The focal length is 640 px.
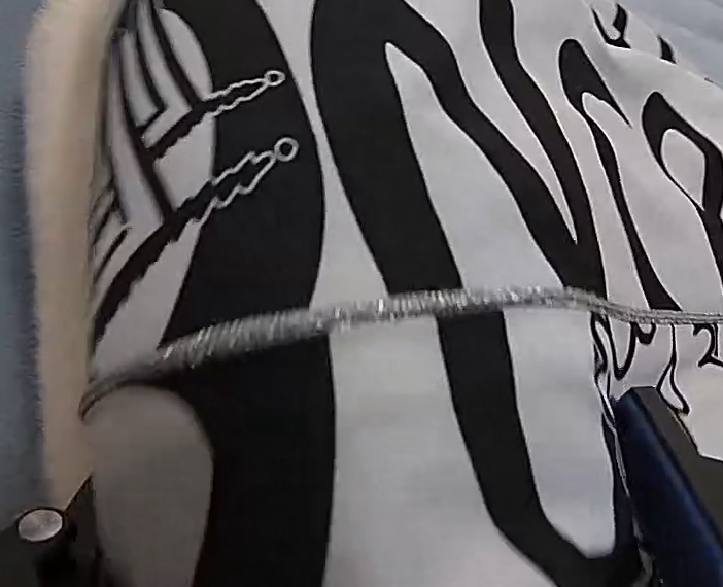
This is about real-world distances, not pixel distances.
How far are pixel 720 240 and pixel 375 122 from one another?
0.481 feet

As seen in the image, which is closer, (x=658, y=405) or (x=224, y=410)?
(x=224, y=410)

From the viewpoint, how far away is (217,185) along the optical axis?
90 mm

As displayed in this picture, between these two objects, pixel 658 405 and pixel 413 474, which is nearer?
pixel 413 474

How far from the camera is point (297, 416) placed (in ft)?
0.248

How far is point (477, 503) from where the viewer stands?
7.6cm

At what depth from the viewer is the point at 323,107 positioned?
0.097m

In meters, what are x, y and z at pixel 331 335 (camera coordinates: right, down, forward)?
(-0.004, 0.005, 0.080)

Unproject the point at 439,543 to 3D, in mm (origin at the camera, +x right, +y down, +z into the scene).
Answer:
(9, 30, 72)

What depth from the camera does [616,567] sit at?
8.3 centimetres

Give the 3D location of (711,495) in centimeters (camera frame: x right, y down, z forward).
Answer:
(4.8, 3.0, 7.7)

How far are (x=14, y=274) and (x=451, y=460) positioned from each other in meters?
0.222

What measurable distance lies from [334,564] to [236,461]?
0.055 feet

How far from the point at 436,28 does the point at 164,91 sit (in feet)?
0.182

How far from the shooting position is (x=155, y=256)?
88 millimetres

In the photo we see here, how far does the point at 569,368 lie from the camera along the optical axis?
0.295ft

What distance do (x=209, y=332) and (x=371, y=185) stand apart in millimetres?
31

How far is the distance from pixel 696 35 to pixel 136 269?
0.887m

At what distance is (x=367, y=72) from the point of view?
0.103 metres

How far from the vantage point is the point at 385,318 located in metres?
0.082
